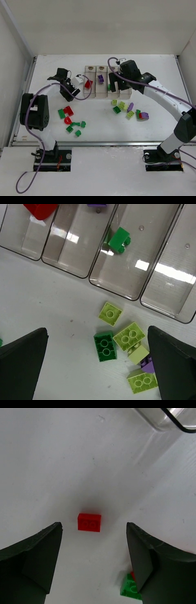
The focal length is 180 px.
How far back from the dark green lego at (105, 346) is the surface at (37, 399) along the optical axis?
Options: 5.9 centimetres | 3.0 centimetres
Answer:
5.9 centimetres
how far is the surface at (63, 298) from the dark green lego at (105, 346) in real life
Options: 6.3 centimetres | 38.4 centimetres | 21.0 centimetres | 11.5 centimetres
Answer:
11.5 centimetres
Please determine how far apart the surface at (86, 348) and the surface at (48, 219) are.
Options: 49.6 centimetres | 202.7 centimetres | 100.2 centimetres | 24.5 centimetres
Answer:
24.5 centimetres
